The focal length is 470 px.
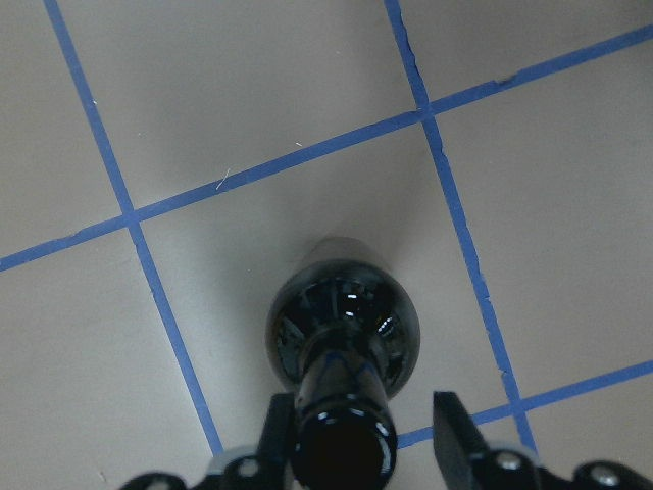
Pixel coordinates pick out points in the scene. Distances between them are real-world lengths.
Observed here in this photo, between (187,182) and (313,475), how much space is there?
28.5 cm

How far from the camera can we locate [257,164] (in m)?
0.361

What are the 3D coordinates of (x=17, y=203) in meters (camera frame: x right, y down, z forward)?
(-0.251, -0.031, 0.375)

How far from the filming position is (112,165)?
0.367 meters

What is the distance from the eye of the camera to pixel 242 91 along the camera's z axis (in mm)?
355

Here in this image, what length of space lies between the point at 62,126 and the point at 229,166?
13.5 centimetres

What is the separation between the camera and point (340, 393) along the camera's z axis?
0.431 feet

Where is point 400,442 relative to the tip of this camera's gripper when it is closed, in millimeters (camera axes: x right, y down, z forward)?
(44, 101, 220)

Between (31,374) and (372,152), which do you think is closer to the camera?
(372,152)

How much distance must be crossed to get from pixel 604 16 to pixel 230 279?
337 mm

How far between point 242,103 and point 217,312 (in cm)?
16.4

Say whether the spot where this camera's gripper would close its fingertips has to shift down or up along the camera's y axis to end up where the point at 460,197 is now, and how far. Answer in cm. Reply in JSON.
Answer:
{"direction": "up", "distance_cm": 9.4}

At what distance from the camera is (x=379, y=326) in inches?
7.73

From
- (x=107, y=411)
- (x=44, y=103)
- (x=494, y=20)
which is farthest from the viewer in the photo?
(x=107, y=411)

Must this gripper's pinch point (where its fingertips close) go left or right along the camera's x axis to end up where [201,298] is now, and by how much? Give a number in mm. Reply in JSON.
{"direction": "left", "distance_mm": 115}

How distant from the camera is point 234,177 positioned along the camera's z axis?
36.3 cm

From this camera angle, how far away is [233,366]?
1.247 ft

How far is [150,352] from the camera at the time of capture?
1.255 feet

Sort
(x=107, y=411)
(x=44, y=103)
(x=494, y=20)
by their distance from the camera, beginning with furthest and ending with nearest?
(x=107, y=411) > (x=44, y=103) > (x=494, y=20)

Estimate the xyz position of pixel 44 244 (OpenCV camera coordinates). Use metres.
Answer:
(-0.231, 0.002, 0.377)

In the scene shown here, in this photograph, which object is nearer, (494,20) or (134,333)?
(494,20)

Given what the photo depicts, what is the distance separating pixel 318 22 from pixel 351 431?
1.007 ft

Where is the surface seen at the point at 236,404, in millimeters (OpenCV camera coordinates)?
(-78, 132, 383)

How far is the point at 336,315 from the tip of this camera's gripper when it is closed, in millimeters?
47

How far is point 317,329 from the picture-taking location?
194 mm

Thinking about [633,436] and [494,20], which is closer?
[494,20]

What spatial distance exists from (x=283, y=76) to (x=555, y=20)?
7.89 inches
